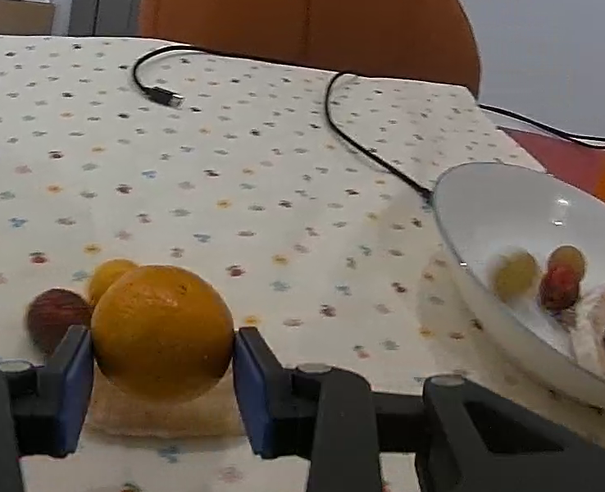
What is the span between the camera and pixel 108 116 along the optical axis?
0.367 metres

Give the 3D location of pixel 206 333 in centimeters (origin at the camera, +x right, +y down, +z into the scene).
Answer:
(-2.2, 2.0, 13.8)

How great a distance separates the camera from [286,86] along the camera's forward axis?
49.5 centimetres

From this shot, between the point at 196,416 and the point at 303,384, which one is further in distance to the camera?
the point at 196,416

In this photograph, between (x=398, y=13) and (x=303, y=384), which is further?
(x=398, y=13)

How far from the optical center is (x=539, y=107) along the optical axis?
46.81 inches

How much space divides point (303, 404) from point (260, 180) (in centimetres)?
25.5

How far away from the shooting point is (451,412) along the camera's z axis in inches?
3.72

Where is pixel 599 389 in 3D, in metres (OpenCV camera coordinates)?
(0.130, 0.062, 0.236)

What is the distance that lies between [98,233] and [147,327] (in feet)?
0.505

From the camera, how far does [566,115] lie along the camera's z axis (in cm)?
111.6

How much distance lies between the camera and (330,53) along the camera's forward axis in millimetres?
713

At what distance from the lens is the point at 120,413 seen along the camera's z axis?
0.188m

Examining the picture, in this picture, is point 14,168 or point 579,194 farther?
point 579,194

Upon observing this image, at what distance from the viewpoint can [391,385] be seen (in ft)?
0.817

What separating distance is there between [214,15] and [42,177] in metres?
0.325

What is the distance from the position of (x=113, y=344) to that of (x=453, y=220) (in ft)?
0.763

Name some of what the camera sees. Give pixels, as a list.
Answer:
- black cable (364, 150)
- small orange fruit (110, 277)
- dark red fruit (52, 318)
